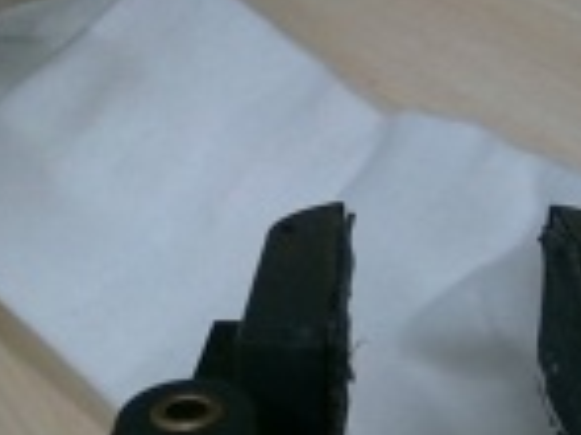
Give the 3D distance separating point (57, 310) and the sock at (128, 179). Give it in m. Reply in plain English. It comes to 0.031 m.
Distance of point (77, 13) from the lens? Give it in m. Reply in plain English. The camera is 0.214 m from point (77, 13).
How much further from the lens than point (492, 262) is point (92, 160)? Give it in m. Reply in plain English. It's 0.039 m deeper.
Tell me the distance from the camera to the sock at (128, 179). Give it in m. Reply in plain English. Close to 0.191 m.
